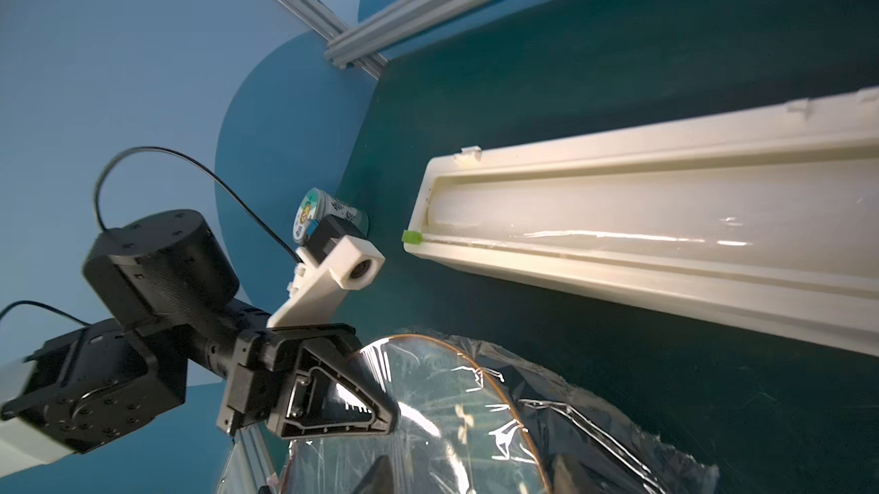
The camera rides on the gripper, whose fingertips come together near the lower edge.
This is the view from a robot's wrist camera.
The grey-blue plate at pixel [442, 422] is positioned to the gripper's left.
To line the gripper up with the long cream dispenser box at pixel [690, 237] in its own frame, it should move 4.7in right and 1.3in up.
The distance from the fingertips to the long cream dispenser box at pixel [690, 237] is 6.6in.
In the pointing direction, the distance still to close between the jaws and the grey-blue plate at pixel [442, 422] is 2.7in.
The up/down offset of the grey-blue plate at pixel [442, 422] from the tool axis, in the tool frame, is 1.8in down.
